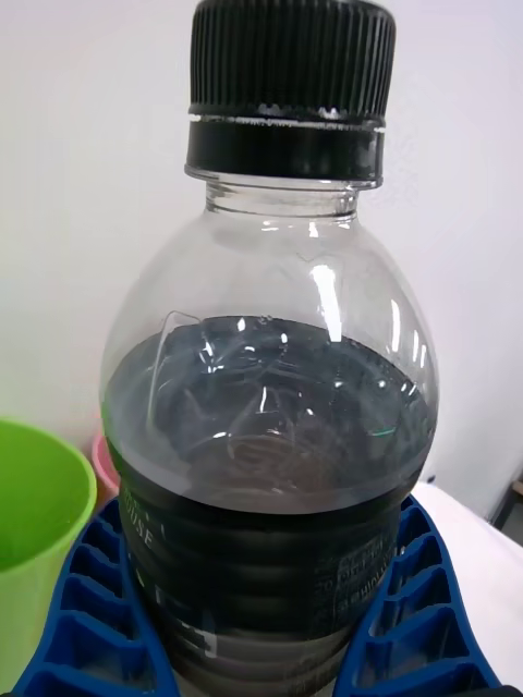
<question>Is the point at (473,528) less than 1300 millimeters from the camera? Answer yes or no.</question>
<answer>Yes</answer>
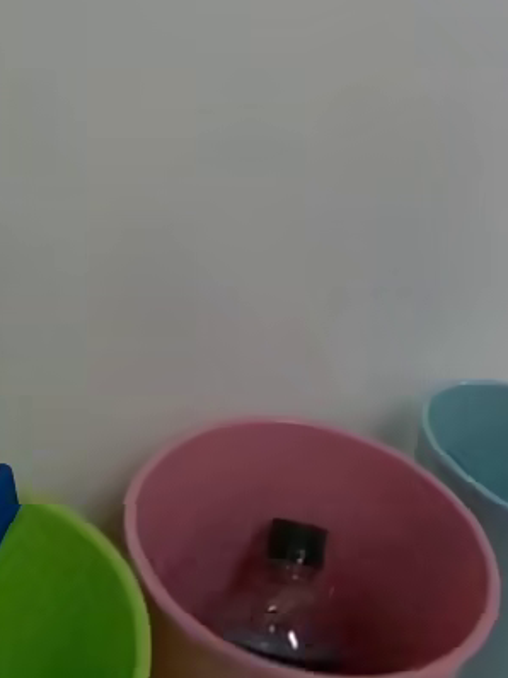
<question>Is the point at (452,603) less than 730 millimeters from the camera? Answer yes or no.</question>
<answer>Yes</answer>
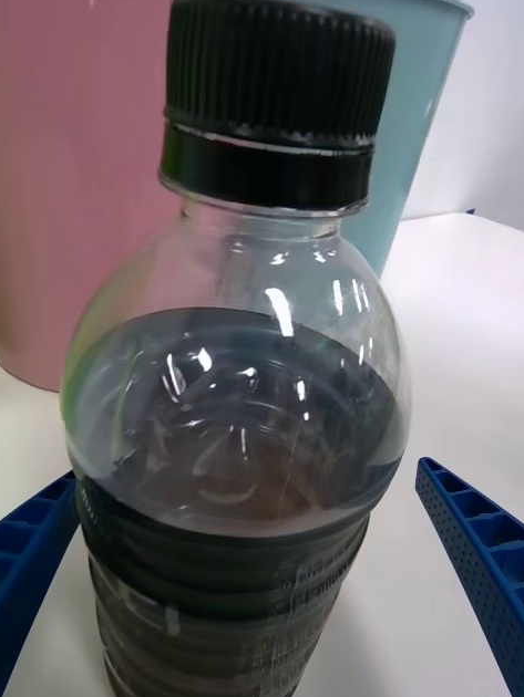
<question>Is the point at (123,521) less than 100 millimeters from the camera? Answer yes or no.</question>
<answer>Yes</answer>
